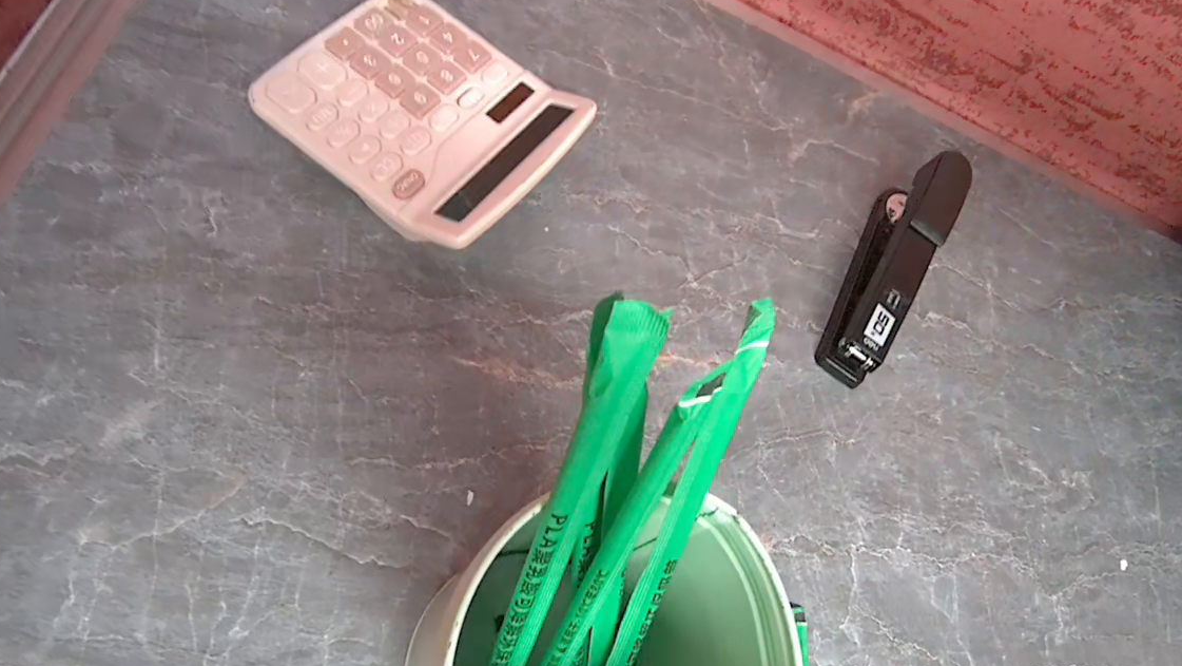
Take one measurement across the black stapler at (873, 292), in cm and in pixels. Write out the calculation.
True size ≈ 15.1 cm
Edge pixels: (831, 375), (946, 151)
Size in the image = √((946 − 831)² + (375 − 151)²) = 252 px
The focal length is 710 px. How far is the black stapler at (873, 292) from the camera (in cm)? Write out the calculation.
Depth = focal length × true size / size in the image = 710 × 15.1 / 252 = 42.5 cm
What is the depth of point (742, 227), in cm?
45.1
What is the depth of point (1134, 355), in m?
0.536
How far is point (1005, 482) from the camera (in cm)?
45.7
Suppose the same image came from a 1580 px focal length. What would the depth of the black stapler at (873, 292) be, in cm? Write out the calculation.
Depth = focal length × true size / size in the image = 1580 × 15.1 / 252 = 94.7 cm
